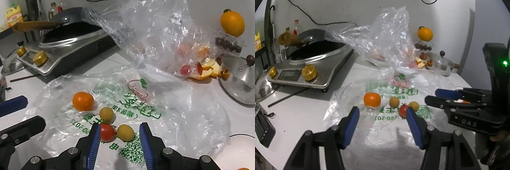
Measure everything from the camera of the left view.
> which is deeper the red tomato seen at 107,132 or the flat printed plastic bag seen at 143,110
The flat printed plastic bag
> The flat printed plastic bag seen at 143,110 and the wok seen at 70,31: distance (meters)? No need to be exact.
About 0.35 meters
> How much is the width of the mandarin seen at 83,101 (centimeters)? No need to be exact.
About 4 centimeters
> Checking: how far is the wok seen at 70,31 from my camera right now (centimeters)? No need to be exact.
About 39 centimeters
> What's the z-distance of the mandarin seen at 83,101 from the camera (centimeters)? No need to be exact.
About 23 centimeters
